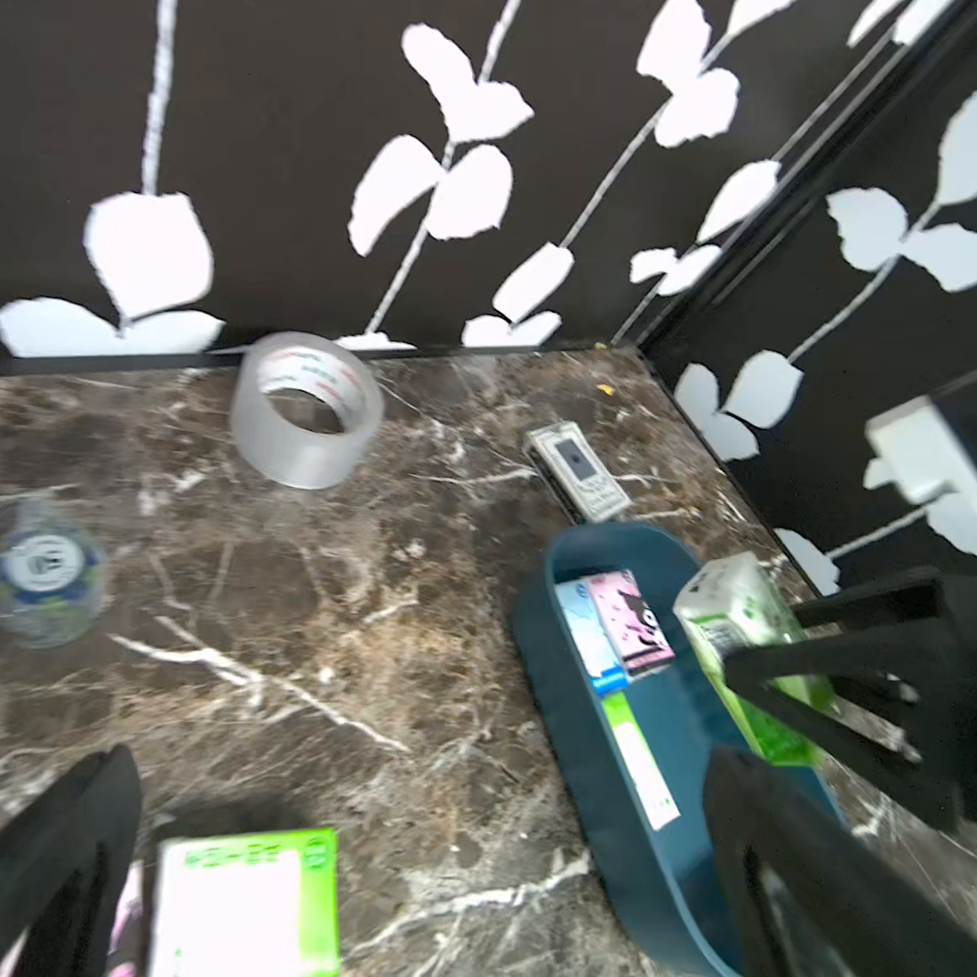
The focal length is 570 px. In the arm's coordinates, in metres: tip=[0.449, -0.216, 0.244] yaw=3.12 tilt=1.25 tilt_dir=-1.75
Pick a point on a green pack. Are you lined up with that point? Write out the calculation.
Green pack: pixel (248, 904)
Going straight down, the gripper lands at: (216, 918)
Error right in the picture ≈ 0.012 m
Error up in the picture ≈ 0.005 m
Picture right, in the arm's axes = (cos(yaw), sin(yaw)) = (cos(3.12), sin(3.12)) = (-1.000, 0.022)
Picture up, in the arm's axes = (-sin(yaw), cos(yaw)) = (-0.022, -1.000)
Move = error right × picture right + error up × picture up = 0.012 × (-1.000, 0.022) + 0.005 × (-0.022, -1.000) = (-0.012, -0.005) m
Target = tip + move = (0.449, -0.216) + (-0.012, -0.005) = (0.437, -0.221) m
Length of the move = √((-0.012)² + (-0.005)²) = 0.013 m
Lined up (within 0.02 m)? 0.013 < 0.02, so yes
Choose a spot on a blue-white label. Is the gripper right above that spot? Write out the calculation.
Blue-white label: pixel (43, 569)
Going straight down, the gripper lands at: (216, 918)
Error right in the picture ≈ -0.105 m
Error up in the picture ≈ 0.108 m
Picture right, in the arm's axes = (cos(yaw), sin(yaw)) = (cos(3.12), sin(3.12)) = (-1.000, 0.022)
Picture up, in the arm's axes = (-sin(yaw), cos(yaw)) = (-0.022, -1.000)
Move = error right × picture right + error up × picture up = -0.105 × (-1.000, 0.022) + 0.108 × (-0.022, -1.000) = (0.103, -0.110) m
Target = tip + move = (0.449, -0.216) + (0.103, -0.110) = (0.552, -0.326) m
Length of the move = √(0.103² + (-0.110)²) = 0.151 m
Lined up (within 0.02 m)? 0.151 ≥ 0.02, so no
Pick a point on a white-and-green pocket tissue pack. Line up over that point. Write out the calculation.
White-and-green pocket tissue pack: pixel (738, 614)
Going straight down, the gripper lands at: (216, 918)
Error right in the picture ≈ 0.166 m
Error up in the picture ≈ 0.088 m
Picture right, in the arm's axes = (cos(yaw), sin(yaw)) = (cos(3.12), sin(3.12)) = (-1.000, 0.022)
Picture up, in the arm's axes = (-sin(yaw), cos(yaw)) = (-0.022, -1.000)
Move = error right × picture right + error up × picture up = 0.166 × (-1.000, 0.022) + 0.088 × (-0.022, -1.000) = (-0.168, -0.084) m
Target = tip + move = (0.449, -0.216) + (-0.168, -0.084) = (0.281, -0.300) m
Length of the move = √((-0.168)² + (-0.084)²) = 0.188 m
Lined up before the move (within 0.02 m)? 0.188 ≥ 0.02, so no
